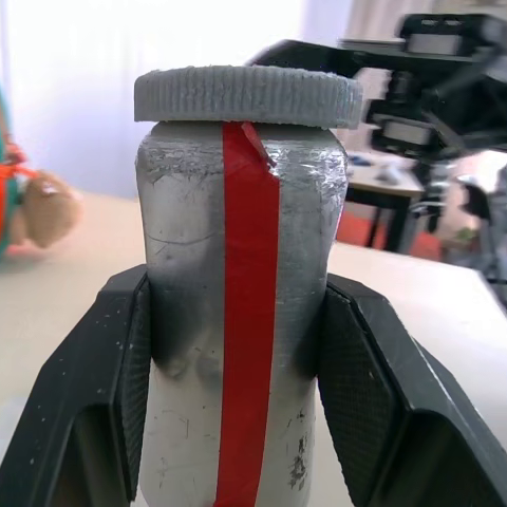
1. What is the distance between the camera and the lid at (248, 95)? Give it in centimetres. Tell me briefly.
The camera is separated from the lid at (248, 95) by 7.0 centimetres.
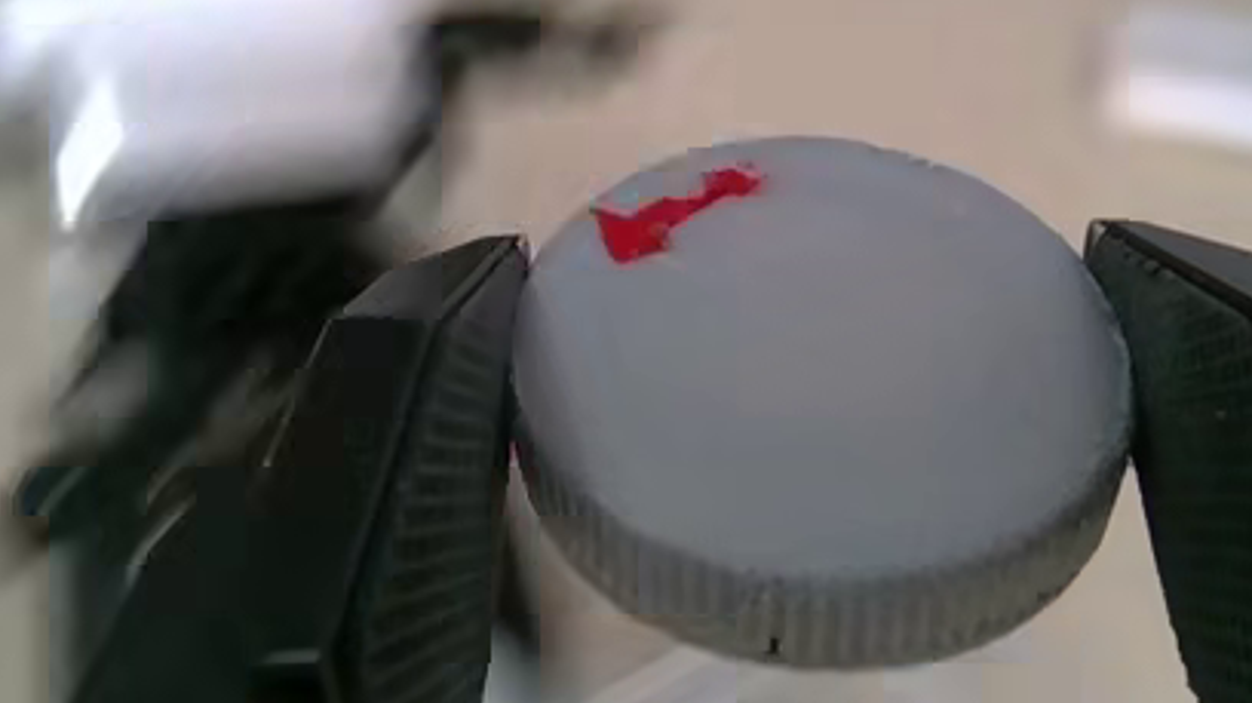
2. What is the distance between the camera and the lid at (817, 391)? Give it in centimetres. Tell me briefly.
The camera is separated from the lid at (817, 391) by 9.0 centimetres.
